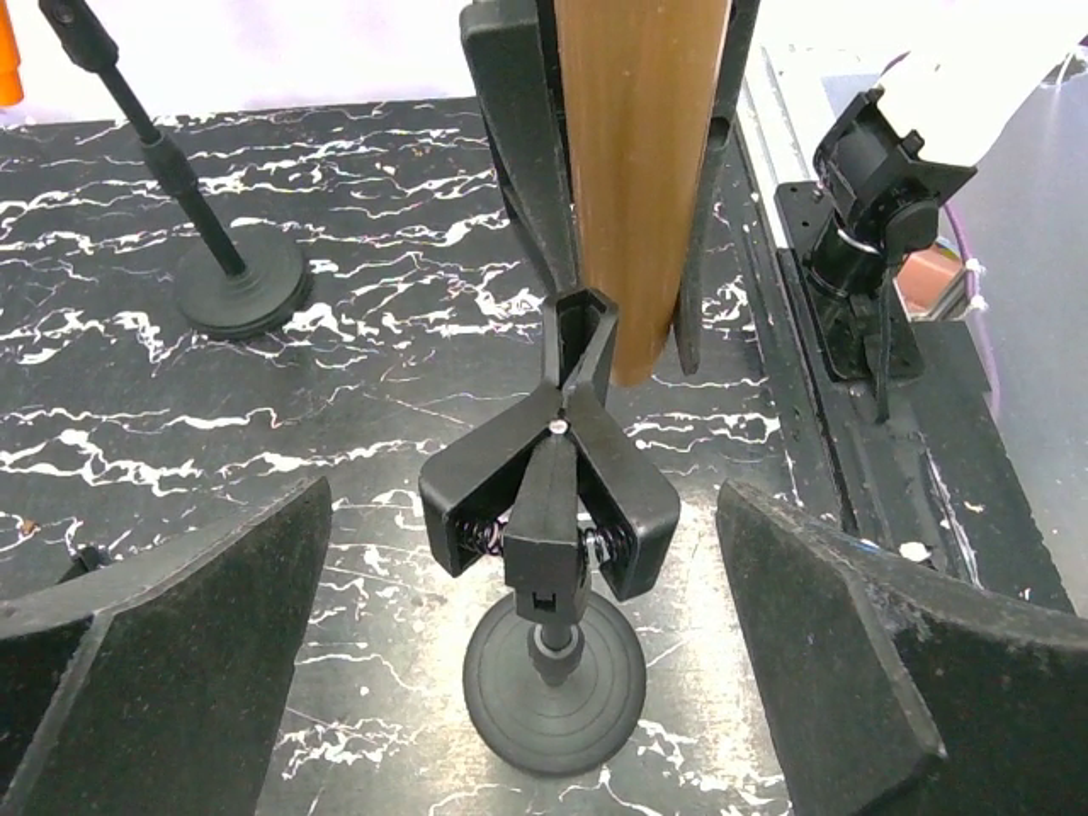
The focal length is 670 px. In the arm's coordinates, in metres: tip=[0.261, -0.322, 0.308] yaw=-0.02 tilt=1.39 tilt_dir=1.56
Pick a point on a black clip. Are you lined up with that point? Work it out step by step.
Black clip: at (553, 451)
Where the gripper would land if lowered straight down: (523, 494)
Offset right in the picture: about 0.007 m
Offset up in the picture: about 0.003 m
Picture right, in the arm's axes = (cos(yaw), sin(yaw)) = (cos(-0.02), sin(-0.02)) = (1.000, -0.020)
Picture up, in the arm's axes = (-sin(yaw), cos(yaw)) = (0.020, 1.000)
Move = offset right * picture right + offset up * picture up = 0.007 * (1.000, -0.020) + 0.003 * (0.020, 1.000) = (0.007, 0.003) m
Target = tip + move = (0.261, -0.322) + (0.007, 0.003) = (0.268, -0.319) m
Length of the move = sqrt(0.007^2 + 0.003^2) = 0.008 m
Lined up (within 0.02 m)? 0.008 < 0.02, so yes
